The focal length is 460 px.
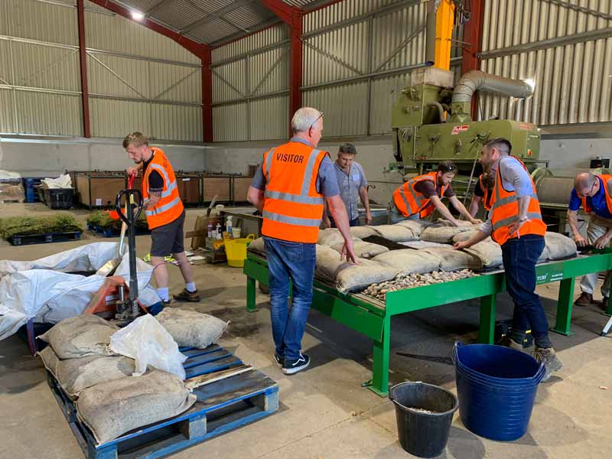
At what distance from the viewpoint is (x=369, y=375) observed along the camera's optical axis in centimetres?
345

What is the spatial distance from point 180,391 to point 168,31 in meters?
17.9

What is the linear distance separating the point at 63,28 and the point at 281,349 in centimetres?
1647

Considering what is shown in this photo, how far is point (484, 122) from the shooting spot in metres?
6.98

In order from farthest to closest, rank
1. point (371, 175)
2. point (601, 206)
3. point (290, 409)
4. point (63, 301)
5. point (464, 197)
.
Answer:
point (371, 175) > point (464, 197) > point (601, 206) > point (63, 301) > point (290, 409)

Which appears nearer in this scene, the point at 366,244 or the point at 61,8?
the point at 366,244

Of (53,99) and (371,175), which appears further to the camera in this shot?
(53,99)

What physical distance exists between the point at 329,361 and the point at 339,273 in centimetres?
79

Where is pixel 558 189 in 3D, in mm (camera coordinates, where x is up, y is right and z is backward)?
(571, 3596, -6582)

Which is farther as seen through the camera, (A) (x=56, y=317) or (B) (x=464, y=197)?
(B) (x=464, y=197)

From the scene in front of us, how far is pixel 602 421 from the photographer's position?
2879 millimetres

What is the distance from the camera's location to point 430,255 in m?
3.71

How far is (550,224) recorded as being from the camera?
6.39 m

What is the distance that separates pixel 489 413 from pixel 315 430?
998 millimetres

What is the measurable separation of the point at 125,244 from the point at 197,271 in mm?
2134

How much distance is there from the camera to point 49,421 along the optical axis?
2.76 metres

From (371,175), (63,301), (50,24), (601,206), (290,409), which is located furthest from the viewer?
(50,24)

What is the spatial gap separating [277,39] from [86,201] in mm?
7805

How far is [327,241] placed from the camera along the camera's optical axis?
13.6 ft

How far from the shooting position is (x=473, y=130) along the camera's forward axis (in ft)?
23.3

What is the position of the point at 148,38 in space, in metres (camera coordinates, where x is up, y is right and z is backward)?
(7.13, -5.90, -17.28)

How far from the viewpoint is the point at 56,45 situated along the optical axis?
15547mm

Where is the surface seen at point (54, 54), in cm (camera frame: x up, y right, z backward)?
(590, -849, -1563)
